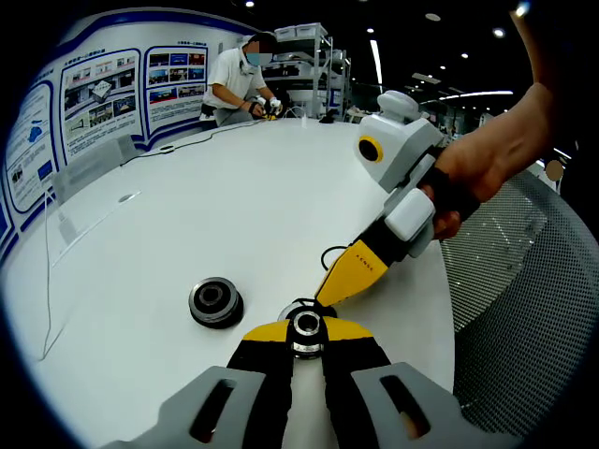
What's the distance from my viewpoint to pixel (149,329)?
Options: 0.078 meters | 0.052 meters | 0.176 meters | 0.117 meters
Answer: 0.117 meters
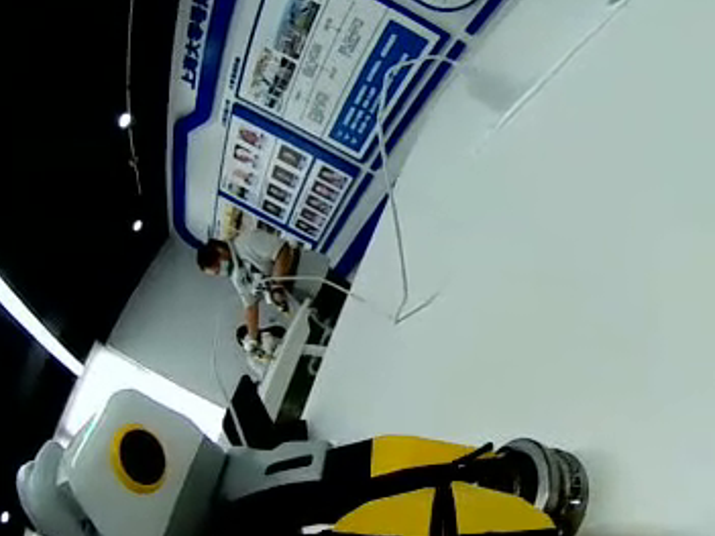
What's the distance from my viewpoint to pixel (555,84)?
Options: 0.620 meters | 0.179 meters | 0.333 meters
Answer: 0.333 meters
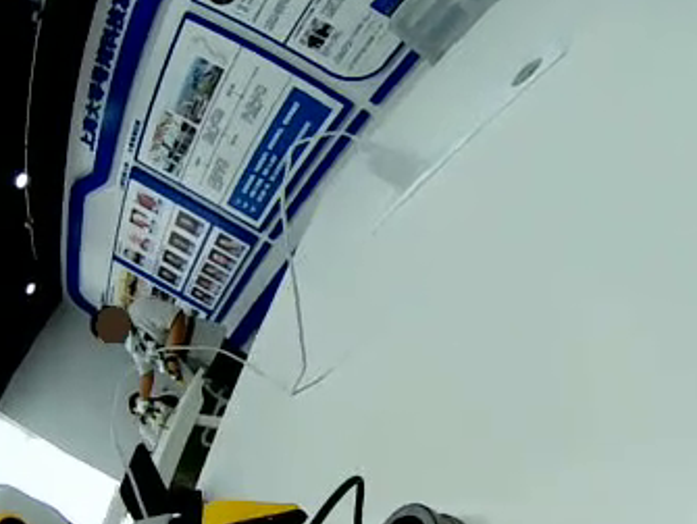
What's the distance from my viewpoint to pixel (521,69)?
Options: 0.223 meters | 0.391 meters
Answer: 0.391 meters
